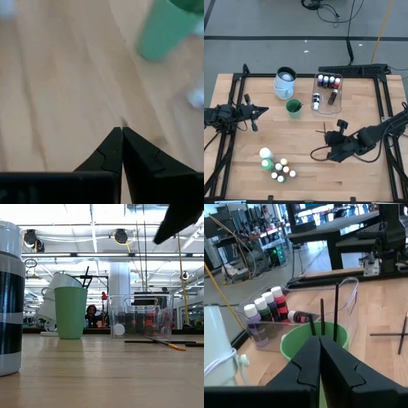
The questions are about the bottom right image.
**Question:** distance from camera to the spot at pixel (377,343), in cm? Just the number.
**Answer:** 41.0

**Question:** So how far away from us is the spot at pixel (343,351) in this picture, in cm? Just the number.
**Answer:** 8.5

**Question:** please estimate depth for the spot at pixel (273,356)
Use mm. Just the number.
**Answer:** 441

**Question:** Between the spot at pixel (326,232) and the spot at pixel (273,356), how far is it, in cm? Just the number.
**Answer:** 90.6

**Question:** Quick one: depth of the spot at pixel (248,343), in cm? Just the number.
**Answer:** 51.4

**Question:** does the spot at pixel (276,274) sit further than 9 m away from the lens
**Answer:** nope

